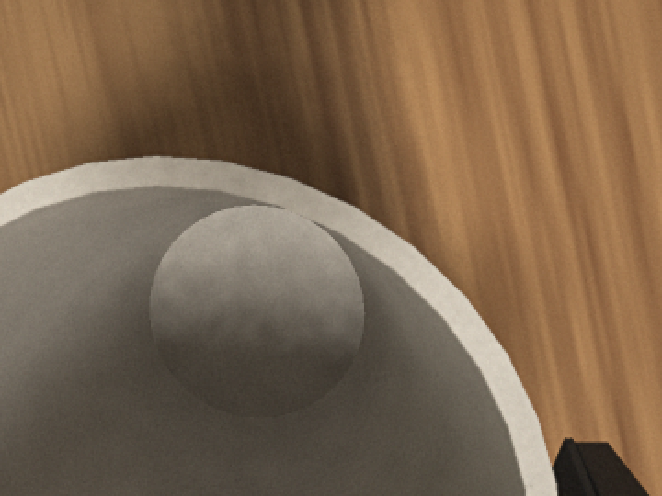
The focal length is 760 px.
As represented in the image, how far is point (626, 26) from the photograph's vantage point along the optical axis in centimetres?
17.2

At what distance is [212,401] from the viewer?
182 mm

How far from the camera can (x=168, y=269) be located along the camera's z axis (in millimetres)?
176

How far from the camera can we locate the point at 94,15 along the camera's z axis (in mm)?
171

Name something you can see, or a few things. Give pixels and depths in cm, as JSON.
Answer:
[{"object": "cup", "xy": [177, 421], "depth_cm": 16.8}]

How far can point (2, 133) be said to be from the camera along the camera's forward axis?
175 mm

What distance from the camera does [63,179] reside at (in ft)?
0.248
